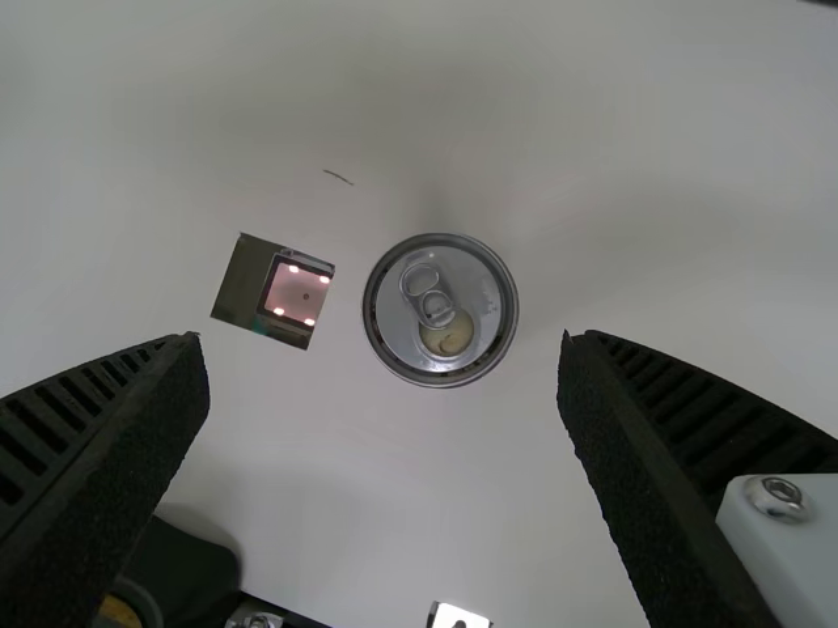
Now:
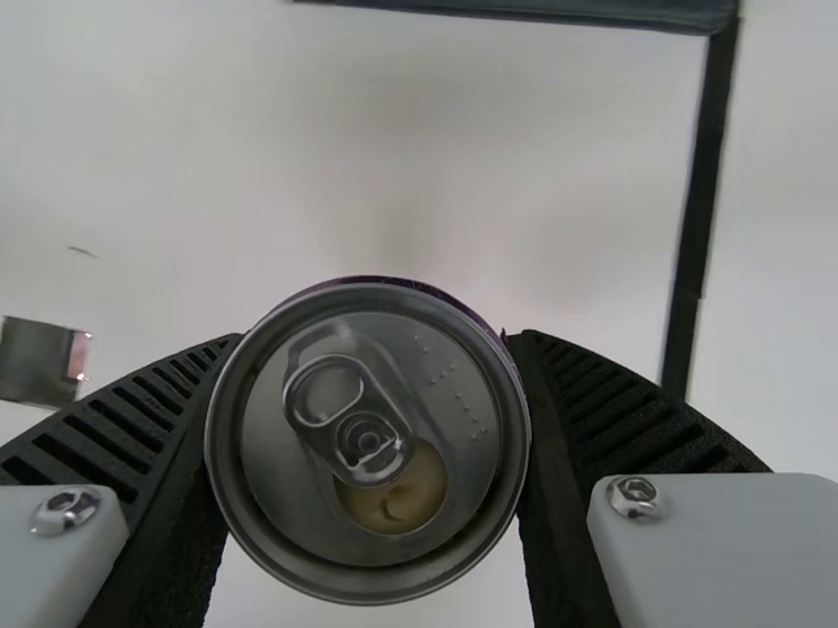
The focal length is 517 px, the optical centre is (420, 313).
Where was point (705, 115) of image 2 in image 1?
out of view
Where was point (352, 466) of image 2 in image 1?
moved
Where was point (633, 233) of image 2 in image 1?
out of view
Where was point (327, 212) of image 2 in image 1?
[623, 191]
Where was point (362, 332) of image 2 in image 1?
moved
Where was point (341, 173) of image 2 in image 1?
[641, 152]
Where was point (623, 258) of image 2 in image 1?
out of view
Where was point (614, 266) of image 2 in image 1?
out of view
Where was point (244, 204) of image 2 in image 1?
[531, 168]
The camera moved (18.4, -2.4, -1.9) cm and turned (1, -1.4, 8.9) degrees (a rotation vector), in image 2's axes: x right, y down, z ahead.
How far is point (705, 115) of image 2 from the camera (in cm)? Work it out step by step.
Same point in image 1: out of view, so can't triangulate
Depth ≈ 31.6 cm
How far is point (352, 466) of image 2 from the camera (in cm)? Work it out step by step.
Same point in image 1: it moved, so can't triangulate
Depth ≈ 8.3 cm
